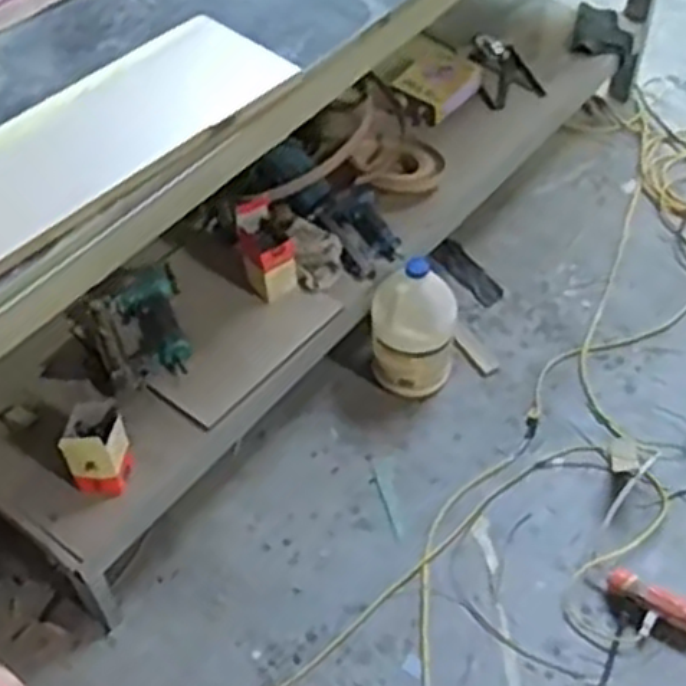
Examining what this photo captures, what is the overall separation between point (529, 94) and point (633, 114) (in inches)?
16.33

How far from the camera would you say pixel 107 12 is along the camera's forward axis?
1394mm

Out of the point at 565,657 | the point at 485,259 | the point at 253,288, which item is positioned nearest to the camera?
the point at 565,657

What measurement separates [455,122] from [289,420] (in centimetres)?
69.1

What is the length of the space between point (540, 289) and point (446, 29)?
60.2cm

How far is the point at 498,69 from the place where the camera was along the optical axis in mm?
2075

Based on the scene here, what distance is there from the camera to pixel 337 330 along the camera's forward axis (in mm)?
1706

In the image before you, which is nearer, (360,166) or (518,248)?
(360,166)

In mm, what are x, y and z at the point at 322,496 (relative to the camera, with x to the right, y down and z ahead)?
(-35, 270, 1707)

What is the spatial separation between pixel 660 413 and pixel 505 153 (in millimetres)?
591

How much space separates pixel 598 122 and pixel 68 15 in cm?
135.4

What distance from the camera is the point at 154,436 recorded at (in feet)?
5.043

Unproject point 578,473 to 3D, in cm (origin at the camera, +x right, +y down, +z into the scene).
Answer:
(42.2, 23.4, 172.7)

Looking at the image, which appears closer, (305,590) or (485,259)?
(305,590)

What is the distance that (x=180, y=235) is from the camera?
184.2 cm

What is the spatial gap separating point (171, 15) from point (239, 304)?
502 mm

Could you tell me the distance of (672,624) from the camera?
150.1cm

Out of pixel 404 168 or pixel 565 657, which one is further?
pixel 404 168

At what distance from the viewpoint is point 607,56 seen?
2.153 m

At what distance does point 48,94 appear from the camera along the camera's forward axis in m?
1.252

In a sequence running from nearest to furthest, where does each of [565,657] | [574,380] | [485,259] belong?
1. [565,657]
2. [574,380]
3. [485,259]

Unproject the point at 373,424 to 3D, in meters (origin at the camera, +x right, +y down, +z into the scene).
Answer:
(0.056, 0.152, 1.807)

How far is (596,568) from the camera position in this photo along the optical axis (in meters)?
1.572
